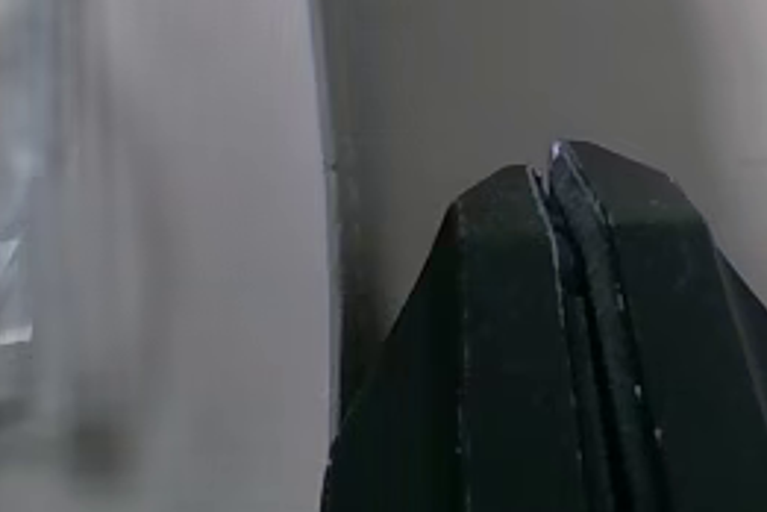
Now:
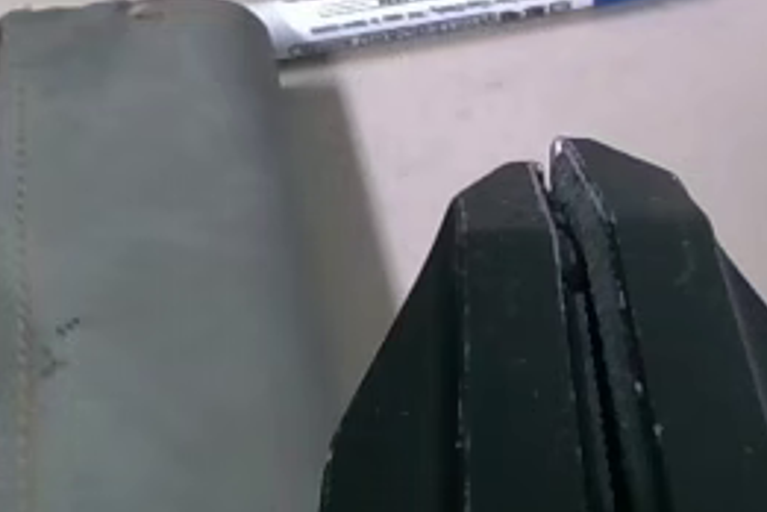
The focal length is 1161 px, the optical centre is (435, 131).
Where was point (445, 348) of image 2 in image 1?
on the gripper
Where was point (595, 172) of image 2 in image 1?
on the gripper
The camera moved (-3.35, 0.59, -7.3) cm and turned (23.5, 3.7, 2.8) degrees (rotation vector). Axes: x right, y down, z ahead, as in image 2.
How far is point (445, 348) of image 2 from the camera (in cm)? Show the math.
In image 1: it moves with the camera, so can't triangulate
Depth by eye ~ 7.2 cm
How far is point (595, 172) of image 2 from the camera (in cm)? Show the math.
In image 1: it moves with the camera, so can't triangulate
Depth by eye ~ 8.7 cm
